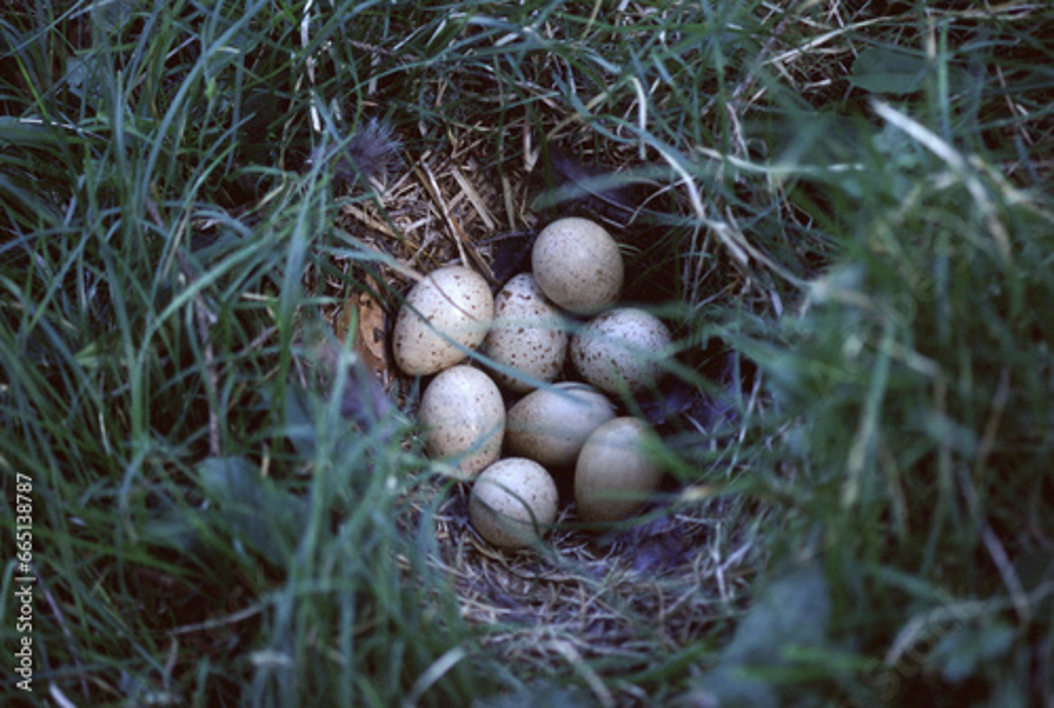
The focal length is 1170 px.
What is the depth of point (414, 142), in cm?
39.3
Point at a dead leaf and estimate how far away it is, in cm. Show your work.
Location: (367, 331)
Endpoints: (357, 293), (380, 382)
Size in pixels = sqrt((380 - 357)**2 + (382 - 293)**2) = 92 px
Physical size ~ 3.0 cm
Distance from the camera = focal length * physical size / size in pixels = 1170 * 3.0 / 92 = 38.2 cm
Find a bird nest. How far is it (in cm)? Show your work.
Location: (576, 563)
Endpoints: (424, 154), (639, 698)
Size in pixels = sqrt((639 - 424)**2 + (698 - 154)**2) = 585 px
Physical size ~ 17.9 cm
Distance from the camera = focal length * physical size / size in pixels = 1170 * 17.9 / 585 = 35.8 cm
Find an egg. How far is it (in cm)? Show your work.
Location: (525, 336)
Endpoints: (523, 274), (528, 390)
Size in pixels = sqrt((528 - 523)**2 + (390 - 274)**2) = 116 px
Physical size ~ 3.9 cm
Distance from the camera = focal length * physical size / size in pixels = 1170 * 3.9 / 116 = 39.3 cm
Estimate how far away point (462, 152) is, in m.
0.402
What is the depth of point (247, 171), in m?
0.358
